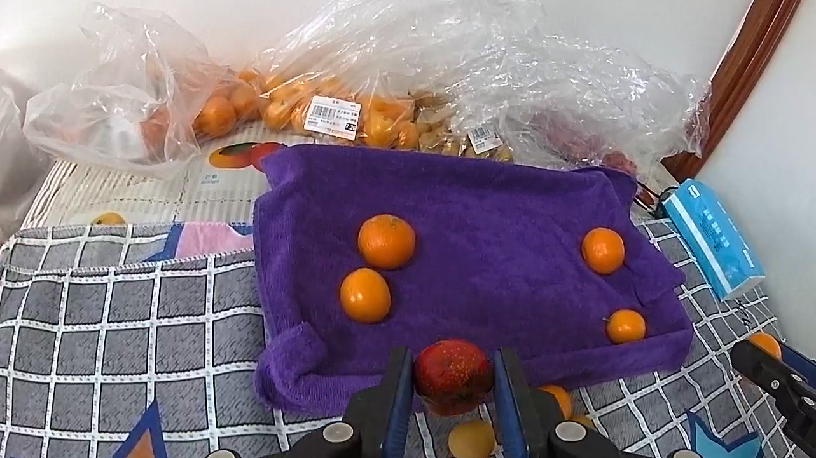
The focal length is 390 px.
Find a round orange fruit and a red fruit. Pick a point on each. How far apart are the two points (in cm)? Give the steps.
Round orange fruit: pixel (364, 295), depth ≈ 23.3 cm
Red fruit: pixel (453, 375), depth ≈ 10.9 cm
Gap across the image ≈ 5.4 cm
Depth gap = 23.3 − 10.9 = 12.4 cm
Distance = √(gap across the image² + depth gap²) = √(5.4² + 12.4²) = 13.5 cm
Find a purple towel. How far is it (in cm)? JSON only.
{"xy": [495, 274], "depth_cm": 31.2}
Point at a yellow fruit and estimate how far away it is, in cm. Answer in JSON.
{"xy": [470, 441], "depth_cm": 20.4}
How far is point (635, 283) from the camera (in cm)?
35.3
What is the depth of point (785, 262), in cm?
47.6
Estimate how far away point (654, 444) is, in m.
0.250
